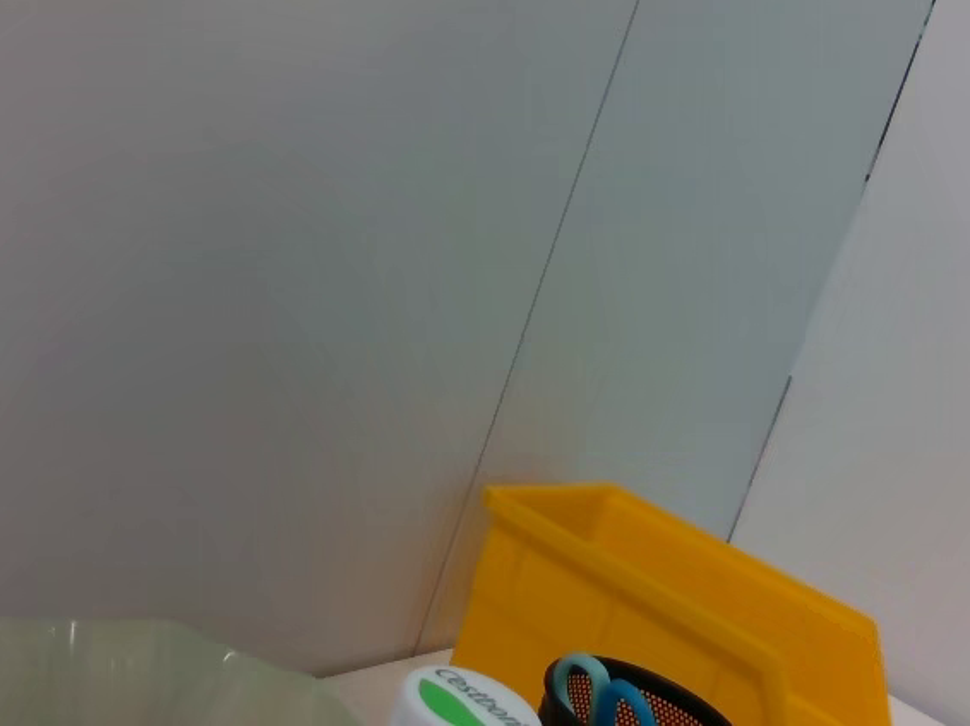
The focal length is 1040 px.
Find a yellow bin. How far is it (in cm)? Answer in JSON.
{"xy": [665, 591], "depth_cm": 51.9}
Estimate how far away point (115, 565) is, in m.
0.449
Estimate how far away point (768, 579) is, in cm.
61.9
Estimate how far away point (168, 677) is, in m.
0.434
